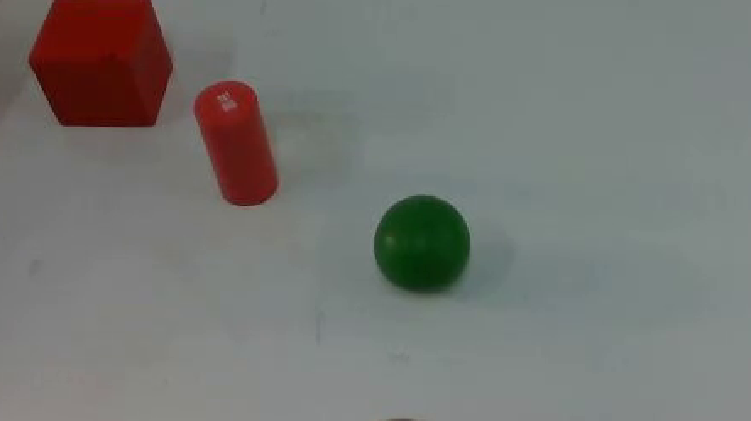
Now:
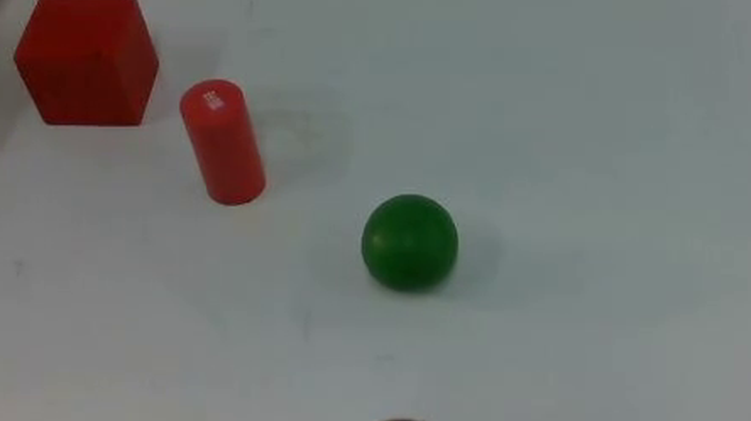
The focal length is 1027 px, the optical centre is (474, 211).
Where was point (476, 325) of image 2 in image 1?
[488, 325]
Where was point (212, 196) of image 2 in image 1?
[225, 197]
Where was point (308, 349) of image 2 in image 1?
[321, 349]
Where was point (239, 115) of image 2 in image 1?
[252, 117]
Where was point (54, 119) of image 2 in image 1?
[68, 120]
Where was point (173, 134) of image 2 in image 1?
[186, 135]
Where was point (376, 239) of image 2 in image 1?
[388, 239]
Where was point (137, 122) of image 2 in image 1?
[151, 123]
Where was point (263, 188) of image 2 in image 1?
[275, 189]
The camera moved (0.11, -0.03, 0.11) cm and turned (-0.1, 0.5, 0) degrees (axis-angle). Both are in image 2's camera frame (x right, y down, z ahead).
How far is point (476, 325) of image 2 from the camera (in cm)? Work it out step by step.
Same point in image 1: (488, 325)
Lens distortion: small
With the camera's turn undone = (488, 325) rotated by (0.1, -0.5, 0) degrees = (479, 323)
Shift in x = 479 - 476 = 3 px, too small to triangulate
Depth: about 46.3 cm
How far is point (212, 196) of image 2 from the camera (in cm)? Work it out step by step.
Same point in image 1: (225, 197)
Lens distortion: small
With the camera's turn undone = (225, 197) rotated by (0.1, -0.5, 0) degrees = (215, 195)
Shift in x = 215 - 212 = 3 px, too small to triangulate
Depth: about 51.1 cm
